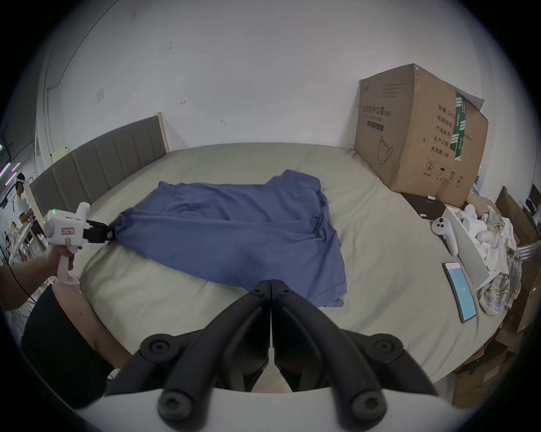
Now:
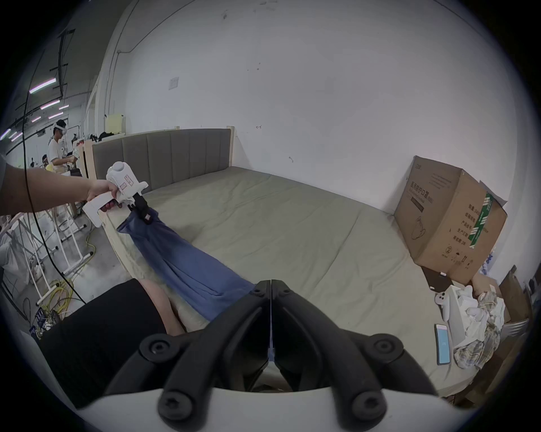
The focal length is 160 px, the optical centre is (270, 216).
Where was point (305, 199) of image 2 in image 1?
[241, 156]
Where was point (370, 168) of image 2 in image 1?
[311, 105]
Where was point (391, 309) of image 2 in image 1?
[370, 256]
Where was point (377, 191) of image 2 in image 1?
[327, 128]
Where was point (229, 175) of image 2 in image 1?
[163, 161]
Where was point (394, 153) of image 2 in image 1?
[335, 83]
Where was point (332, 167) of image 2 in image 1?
[268, 116]
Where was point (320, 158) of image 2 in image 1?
[253, 111]
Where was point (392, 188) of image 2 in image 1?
[343, 120]
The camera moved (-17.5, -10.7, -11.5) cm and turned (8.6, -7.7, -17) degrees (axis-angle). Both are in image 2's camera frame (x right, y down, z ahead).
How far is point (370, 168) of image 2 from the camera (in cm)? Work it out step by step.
Same point in image 1: (311, 105)
Lens distortion: too large to triangulate
Depth ~ 99.1 cm
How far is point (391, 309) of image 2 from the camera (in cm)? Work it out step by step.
Same point in image 1: (370, 256)
Lens distortion: too large to triangulate
Depth ~ 34.4 cm
